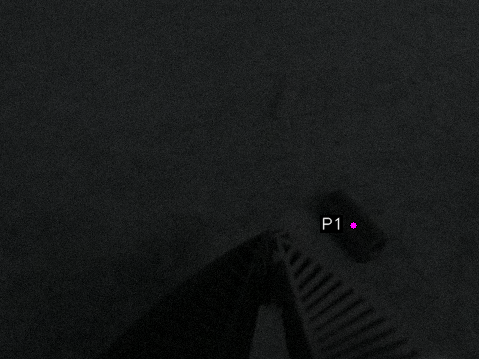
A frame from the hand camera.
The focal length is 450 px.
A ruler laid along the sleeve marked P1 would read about 3.6 cm.
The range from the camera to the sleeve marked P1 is 21.1 cm.
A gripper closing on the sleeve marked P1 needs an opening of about 1.8 cm.
